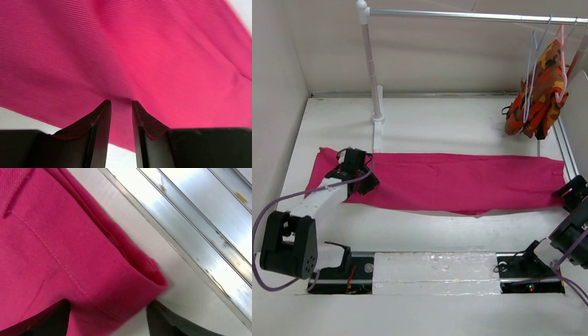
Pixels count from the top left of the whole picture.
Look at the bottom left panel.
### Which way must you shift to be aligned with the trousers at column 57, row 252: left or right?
Left

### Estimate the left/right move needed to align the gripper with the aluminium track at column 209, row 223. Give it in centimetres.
6.9 centimetres to the right

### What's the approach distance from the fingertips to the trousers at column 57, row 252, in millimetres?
Approx. 26 millimetres

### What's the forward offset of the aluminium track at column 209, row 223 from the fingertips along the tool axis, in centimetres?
Approx. 2.7 centimetres

